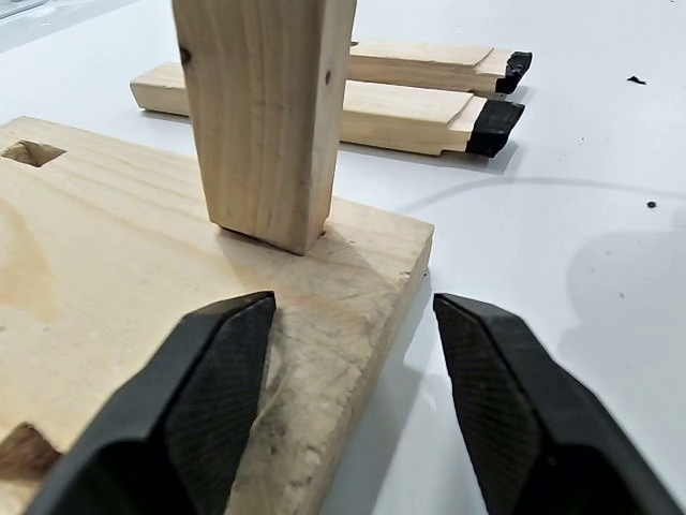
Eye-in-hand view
**Question:** Of the spot at 273,471 and the spot at 598,303, which is a longer way from the camera?
**Answer:** the spot at 598,303

**Question:** Tell me how much more distant the spot at 370,307 is than the spot at 498,362.
**Answer:** about 3.7 cm

**Question:** Is the spot at 286,241 nearer the camera than the spot at 251,330 is? (yes/no)
**Answer:** no

